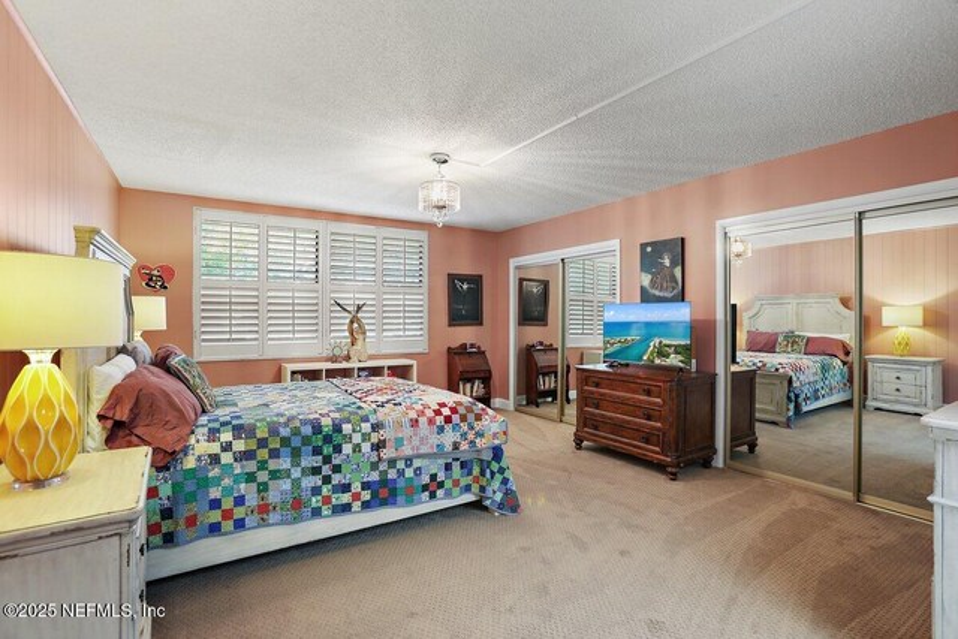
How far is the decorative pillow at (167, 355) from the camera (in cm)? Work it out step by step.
Edge pixels: (175, 345), (156, 366)
Actual size ≈ 18.5 cm
Size in the image = √((175 − 156)² + (366 − 345)²) = 28 px
Focal length ≈ 460 px
Distance from the camera = focal length × actual size ÷ size in the image = 460 × 18.5 ÷ 28 = 303.9 cm
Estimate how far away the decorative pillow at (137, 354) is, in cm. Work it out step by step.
Edge pixels: (118, 352), (152, 352)
Actual size ≈ 21.3 cm
Size in the image = 152 − 118 = 34 px
Distance from the camera = focal length × actual size ÷ size in the image = 460 × 21.3 ÷ 34 = 288.2 cm
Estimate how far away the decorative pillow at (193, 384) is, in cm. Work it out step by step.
Edge pixels: (171, 356), (215, 408)
Actual size ≈ 40.2 cm
Size in the image = √((215 − 171)² + (408 − 356)²) = 68 px
Distance from the camera = focal length × actual size ÷ size in the image = 460 × 40.2 ÷ 68 = 271.9 cm
